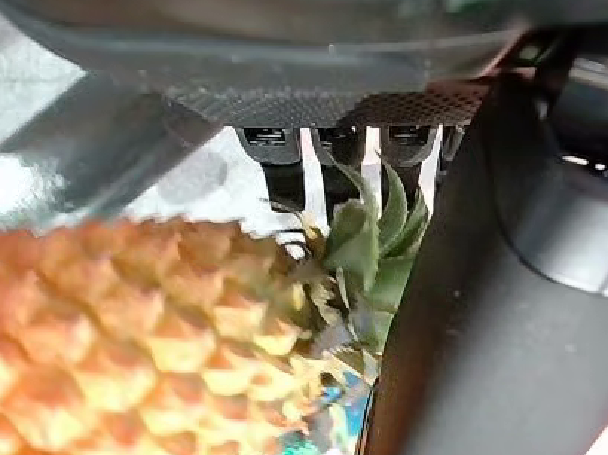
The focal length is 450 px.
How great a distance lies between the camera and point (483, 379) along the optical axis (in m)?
0.056

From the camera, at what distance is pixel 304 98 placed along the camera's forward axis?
8.8 centimetres

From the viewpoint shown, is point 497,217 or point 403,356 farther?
point 403,356

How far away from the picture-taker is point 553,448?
0.194 ft

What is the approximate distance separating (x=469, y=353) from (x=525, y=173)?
24 mm

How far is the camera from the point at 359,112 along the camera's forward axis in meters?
0.090

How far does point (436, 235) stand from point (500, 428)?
0.029 m

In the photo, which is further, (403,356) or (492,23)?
(403,356)

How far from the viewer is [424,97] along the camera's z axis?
82 millimetres

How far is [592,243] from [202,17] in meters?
0.050

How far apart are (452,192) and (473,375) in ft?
0.083

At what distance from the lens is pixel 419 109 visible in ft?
0.287

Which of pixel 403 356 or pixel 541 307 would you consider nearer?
pixel 541 307

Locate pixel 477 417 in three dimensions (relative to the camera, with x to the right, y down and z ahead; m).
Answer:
(0.024, 0.027, 0.060)

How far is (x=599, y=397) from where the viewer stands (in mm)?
53

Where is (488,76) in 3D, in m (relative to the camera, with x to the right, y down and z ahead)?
(0.028, -0.023, 0.067)

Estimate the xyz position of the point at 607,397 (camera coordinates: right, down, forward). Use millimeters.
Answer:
(39, 22, 53)

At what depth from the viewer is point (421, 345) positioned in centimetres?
6.5

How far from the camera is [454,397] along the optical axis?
6.0 cm

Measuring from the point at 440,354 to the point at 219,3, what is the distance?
2.00 inches
